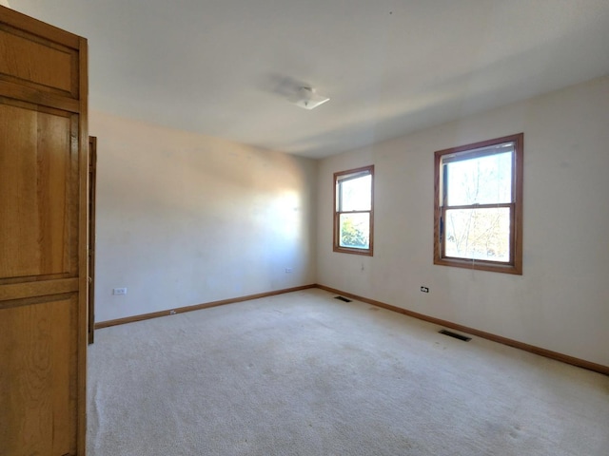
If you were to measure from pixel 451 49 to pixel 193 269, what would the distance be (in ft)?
12.9

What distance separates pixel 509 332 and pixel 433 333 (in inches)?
30.1

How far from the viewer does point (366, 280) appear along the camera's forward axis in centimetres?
447

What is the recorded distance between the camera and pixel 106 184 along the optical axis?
3.29 m

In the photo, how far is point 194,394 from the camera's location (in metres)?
2.04

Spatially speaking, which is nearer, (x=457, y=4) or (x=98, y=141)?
(x=457, y=4)

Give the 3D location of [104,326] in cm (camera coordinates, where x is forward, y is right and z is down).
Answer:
(326, -245, 121)

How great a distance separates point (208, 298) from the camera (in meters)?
4.12

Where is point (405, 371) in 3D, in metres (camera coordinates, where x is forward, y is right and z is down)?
(2.39, 0.91, 1.29)

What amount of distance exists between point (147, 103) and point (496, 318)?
460cm

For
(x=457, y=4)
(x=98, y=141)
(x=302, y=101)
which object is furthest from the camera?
(x=98, y=141)

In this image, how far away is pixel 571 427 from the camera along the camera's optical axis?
174 centimetres

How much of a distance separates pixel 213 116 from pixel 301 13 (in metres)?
1.95

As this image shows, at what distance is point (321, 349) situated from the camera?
9.23 feet

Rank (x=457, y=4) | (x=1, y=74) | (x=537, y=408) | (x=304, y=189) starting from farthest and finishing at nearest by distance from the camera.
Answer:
1. (x=304, y=189)
2. (x=537, y=408)
3. (x=457, y=4)
4. (x=1, y=74)

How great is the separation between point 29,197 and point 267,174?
3.76m

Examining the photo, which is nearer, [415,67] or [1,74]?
[1,74]

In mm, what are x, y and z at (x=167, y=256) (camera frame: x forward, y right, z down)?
(3756, -1925, 409)

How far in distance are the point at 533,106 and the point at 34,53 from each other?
12.9ft

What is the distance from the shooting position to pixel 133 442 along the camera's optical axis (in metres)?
1.59

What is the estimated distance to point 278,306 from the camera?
166 inches

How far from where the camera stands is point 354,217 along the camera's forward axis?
188 inches

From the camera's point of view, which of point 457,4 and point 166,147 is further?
point 166,147
